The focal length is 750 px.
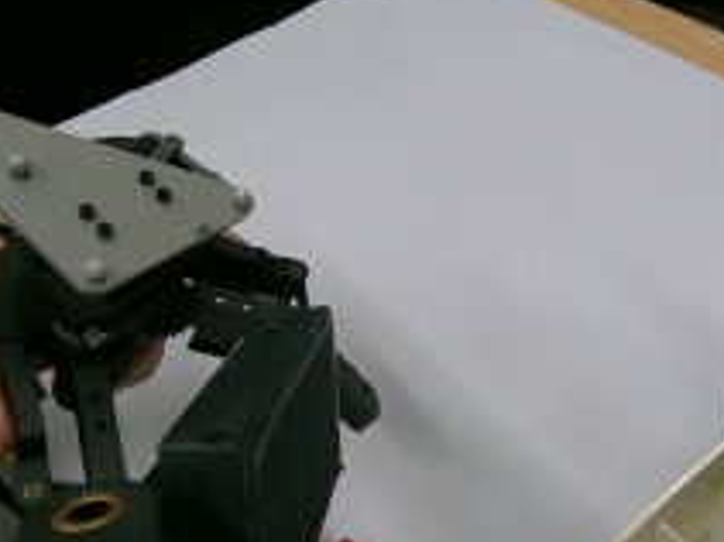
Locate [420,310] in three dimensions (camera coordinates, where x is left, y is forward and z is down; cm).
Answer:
(-3.5, 43.1, 2.3)

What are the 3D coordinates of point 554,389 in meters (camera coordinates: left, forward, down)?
(-0.100, 0.374, 0.061)

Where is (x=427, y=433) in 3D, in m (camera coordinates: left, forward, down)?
(-0.034, 0.374, 0.083)

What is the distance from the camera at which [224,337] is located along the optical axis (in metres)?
0.292

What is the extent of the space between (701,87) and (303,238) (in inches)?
11.97

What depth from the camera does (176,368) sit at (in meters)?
0.441

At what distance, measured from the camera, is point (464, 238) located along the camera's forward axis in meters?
0.462

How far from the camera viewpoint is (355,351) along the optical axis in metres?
0.421

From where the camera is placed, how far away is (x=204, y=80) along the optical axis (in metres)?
0.648

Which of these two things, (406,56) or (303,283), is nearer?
(303,283)

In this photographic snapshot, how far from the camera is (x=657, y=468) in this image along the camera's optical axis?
1.085ft

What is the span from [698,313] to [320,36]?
418mm

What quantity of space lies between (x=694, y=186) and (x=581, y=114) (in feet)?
0.348

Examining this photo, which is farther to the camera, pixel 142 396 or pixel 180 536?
pixel 142 396

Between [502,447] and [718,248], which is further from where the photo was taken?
[718,248]

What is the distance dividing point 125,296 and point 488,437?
0.614 ft

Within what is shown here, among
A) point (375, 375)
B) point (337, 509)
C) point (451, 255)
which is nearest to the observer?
point (337, 509)

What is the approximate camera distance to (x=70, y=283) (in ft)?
0.841

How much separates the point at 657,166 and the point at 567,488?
23.8 cm

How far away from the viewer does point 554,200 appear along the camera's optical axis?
18.46 inches

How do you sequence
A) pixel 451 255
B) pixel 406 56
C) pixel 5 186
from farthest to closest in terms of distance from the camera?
pixel 406 56 → pixel 451 255 → pixel 5 186

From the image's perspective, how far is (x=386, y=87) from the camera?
591 millimetres

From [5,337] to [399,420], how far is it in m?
0.190
